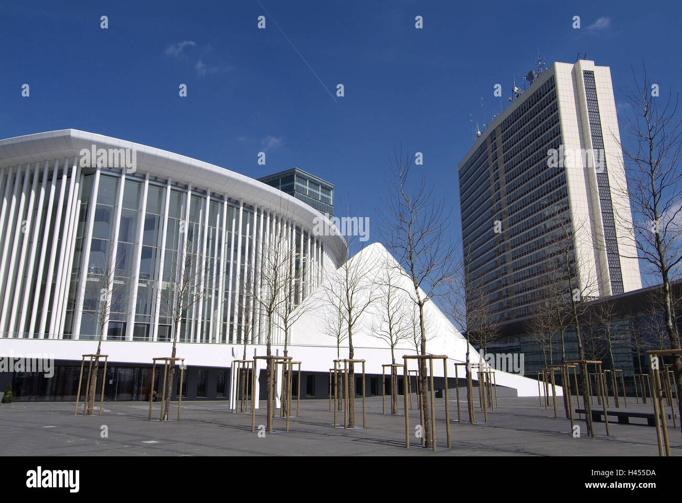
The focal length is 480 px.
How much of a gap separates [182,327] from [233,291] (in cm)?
519

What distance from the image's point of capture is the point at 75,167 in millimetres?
34594

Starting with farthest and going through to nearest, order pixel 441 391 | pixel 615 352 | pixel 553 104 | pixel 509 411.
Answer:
1. pixel 553 104
2. pixel 615 352
3. pixel 441 391
4. pixel 509 411

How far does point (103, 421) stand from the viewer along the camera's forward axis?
1603 centimetres

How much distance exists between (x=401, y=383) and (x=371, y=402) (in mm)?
8986

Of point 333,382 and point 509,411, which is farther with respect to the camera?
point 333,382

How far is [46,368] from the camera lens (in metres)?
28.1

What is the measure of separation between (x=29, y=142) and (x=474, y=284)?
34.2 meters

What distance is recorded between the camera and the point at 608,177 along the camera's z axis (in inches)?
2872

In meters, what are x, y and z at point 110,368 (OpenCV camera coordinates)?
(-14.56, 7.39, 30.25)

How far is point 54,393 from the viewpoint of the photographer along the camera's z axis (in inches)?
1115

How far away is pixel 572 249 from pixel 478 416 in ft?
27.4

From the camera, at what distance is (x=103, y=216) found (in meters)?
35.0

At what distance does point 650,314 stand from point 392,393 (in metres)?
33.3

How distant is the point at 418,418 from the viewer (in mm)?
19375

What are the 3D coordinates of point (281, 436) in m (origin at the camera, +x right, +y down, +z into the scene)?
(-1.54, 4.83, 12.53)

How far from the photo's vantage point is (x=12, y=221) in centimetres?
3488

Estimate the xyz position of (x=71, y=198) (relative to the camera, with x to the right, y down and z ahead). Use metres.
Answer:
(-19.12, -3.80, 34.00)

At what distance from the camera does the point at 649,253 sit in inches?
378

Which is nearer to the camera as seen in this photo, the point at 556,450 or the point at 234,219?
the point at 556,450

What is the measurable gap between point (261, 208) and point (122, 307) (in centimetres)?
1574

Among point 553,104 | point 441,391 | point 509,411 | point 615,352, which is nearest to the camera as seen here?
point 509,411
